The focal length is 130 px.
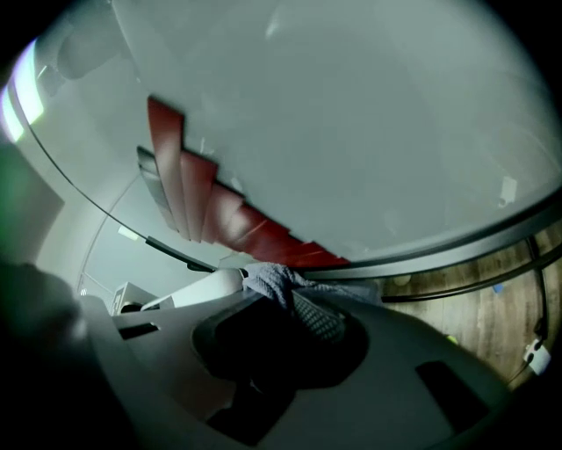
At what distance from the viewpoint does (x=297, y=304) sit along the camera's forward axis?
0.305 feet

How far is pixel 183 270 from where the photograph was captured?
1220 mm

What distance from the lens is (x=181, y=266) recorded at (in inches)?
47.96
